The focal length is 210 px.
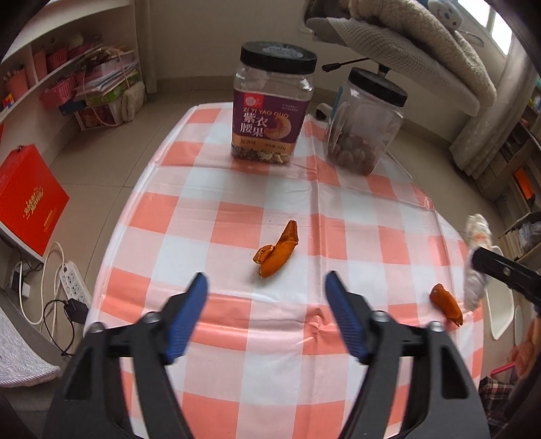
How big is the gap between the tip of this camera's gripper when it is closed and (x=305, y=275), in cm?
10.1

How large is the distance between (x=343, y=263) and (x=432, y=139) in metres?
1.497

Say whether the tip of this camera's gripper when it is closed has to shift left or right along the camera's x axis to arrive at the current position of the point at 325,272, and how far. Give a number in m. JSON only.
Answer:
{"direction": "right", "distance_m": 0.066}

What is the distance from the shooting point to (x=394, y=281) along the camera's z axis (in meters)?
0.227

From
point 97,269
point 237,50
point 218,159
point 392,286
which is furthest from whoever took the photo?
point 237,50

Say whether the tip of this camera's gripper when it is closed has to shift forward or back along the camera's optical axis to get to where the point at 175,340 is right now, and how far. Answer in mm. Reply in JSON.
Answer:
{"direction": "back", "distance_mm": 65}

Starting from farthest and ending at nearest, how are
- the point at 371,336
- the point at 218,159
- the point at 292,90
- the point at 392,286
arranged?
the point at 218,159, the point at 392,286, the point at 292,90, the point at 371,336

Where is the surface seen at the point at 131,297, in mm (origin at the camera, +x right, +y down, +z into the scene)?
(-146, 79, 181)

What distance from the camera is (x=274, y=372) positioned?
16.4 centimetres

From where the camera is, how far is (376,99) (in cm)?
21.2

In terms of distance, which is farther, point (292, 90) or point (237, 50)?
point (237, 50)

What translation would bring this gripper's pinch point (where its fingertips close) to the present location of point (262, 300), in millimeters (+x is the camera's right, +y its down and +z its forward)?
(-3, 43, 71)

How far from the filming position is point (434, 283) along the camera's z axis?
22.9cm

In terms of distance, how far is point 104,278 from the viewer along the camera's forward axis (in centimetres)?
18.3

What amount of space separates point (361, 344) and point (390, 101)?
11.29 inches

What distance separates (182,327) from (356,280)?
20.7 centimetres

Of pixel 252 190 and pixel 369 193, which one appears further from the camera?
pixel 369 193

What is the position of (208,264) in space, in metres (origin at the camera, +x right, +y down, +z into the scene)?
(-0.062, 0.044, 0.215)

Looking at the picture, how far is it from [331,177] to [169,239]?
24.3 cm

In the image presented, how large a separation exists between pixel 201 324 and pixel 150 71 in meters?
1.174

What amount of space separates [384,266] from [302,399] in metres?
0.190

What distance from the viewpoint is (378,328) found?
0.064 meters

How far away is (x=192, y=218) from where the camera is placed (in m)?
0.241

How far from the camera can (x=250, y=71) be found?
18.5cm

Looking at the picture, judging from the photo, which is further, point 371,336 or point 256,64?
point 256,64

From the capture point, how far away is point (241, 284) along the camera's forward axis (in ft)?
0.682

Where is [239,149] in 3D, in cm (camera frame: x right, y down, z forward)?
(-3.8, -10.8, 28.6)
